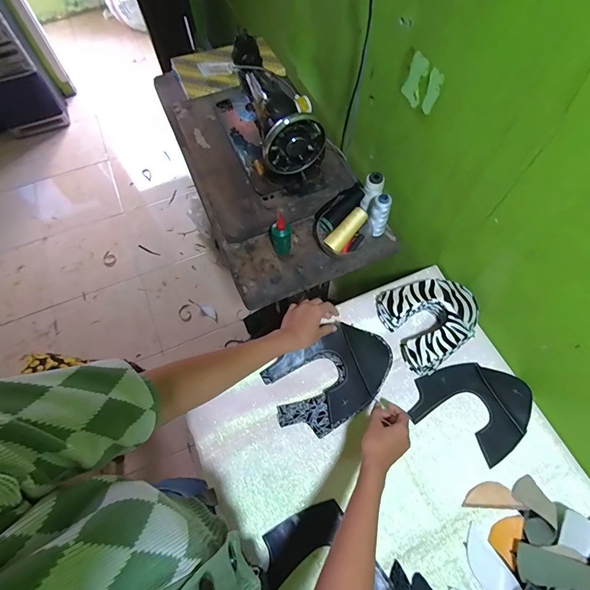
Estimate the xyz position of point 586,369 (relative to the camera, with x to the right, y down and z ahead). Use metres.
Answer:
(0.439, 0.112, 0.528)

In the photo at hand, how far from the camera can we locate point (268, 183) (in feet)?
2.90

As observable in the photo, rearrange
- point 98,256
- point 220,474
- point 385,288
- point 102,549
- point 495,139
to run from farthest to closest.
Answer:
point 98,256 → point 385,288 → point 220,474 → point 495,139 → point 102,549

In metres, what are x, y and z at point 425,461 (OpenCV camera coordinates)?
(0.231, 0.294, 0.621)

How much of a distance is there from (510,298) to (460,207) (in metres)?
0.19

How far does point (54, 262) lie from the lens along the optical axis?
64.21 inches

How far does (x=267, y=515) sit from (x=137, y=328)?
1.15 m

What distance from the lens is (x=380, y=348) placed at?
2.209 ft

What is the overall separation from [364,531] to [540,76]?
597 millimetres

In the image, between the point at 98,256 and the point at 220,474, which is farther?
the point at 98,256

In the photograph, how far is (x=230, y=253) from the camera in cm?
81.8

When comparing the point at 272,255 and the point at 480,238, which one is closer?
the point at 480,238

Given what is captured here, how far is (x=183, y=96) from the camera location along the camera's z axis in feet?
3.36

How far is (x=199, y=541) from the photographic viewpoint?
0.30 meters

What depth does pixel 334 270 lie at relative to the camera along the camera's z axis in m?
0.80

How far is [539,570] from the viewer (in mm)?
526

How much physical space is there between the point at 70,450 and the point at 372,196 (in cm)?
71.7

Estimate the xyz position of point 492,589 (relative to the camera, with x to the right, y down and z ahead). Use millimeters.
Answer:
(300, 445, 532)

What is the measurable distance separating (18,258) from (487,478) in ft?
6.42

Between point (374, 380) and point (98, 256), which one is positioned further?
point (98, 256)

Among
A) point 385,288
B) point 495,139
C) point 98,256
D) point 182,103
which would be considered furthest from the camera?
point 98,256

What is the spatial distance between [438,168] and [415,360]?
37.8 cm

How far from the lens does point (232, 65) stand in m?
0.83
